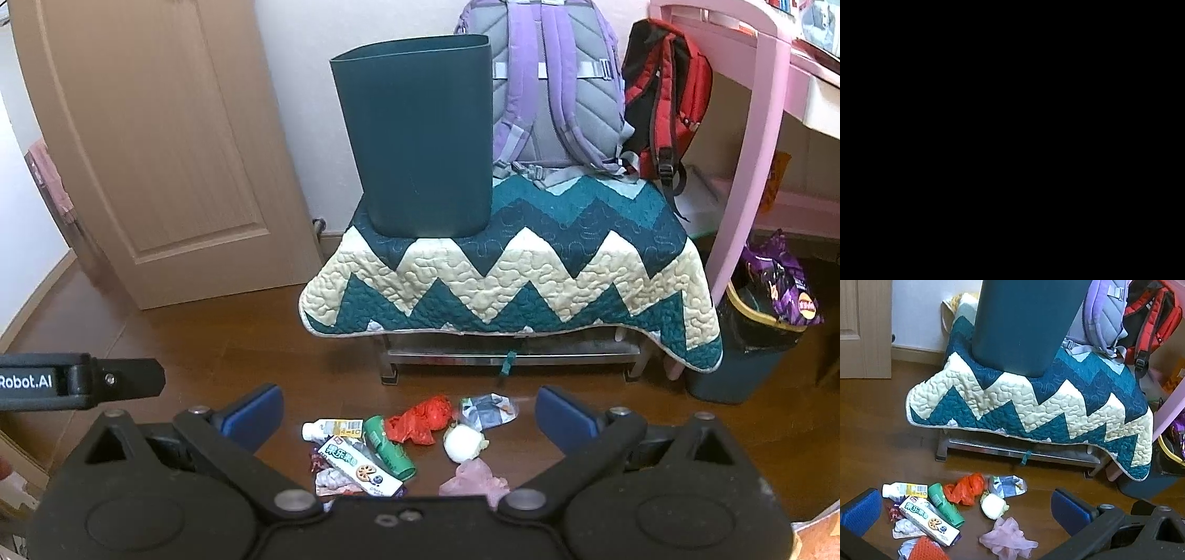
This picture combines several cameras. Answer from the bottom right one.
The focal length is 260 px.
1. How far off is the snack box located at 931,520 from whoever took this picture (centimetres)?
63.8 centimetres
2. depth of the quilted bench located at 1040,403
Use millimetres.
649 millimetres
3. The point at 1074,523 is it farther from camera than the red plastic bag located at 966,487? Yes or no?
no
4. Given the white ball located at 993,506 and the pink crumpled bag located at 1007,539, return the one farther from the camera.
the white ball
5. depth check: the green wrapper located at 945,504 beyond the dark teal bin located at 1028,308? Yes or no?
yes
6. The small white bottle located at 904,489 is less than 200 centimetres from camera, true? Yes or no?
yes
